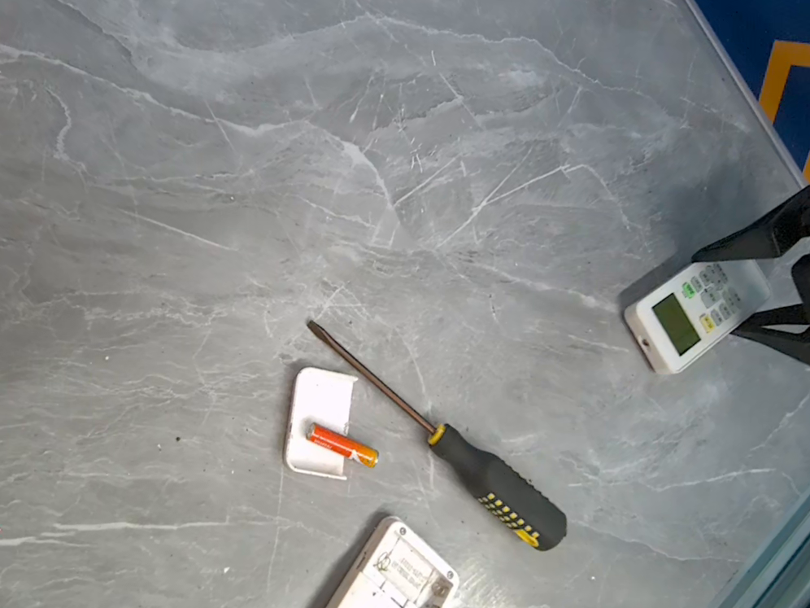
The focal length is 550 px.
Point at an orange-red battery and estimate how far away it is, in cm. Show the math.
Location: (341, 444)
Edge pixels: (309, 430), (376, 461)
Apparent size = sqrt((376 - 309)^2 + (461 - 430)^2) = 74 px
Actual size ≈ 4.2 cm
Distance from the camera = focal length * actual size / apparent size = 550 * 4.2 / 74 = 31.2 cm
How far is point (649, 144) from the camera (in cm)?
45.5
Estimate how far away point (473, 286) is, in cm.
37.3
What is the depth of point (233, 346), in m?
0.315
